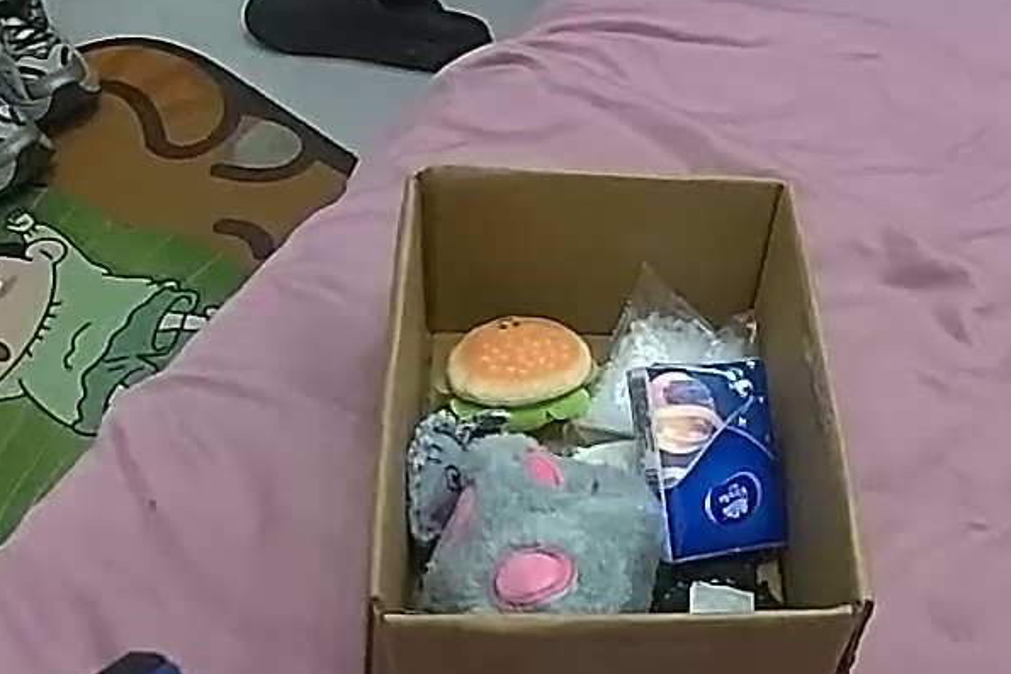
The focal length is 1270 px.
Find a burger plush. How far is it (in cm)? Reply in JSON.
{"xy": [519, 367], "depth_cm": 49.7}
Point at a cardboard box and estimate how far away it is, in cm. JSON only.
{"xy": [491, 245], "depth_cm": 51.2}
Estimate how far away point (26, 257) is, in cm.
114.9
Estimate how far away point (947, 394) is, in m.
0.551
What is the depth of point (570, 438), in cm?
50.3
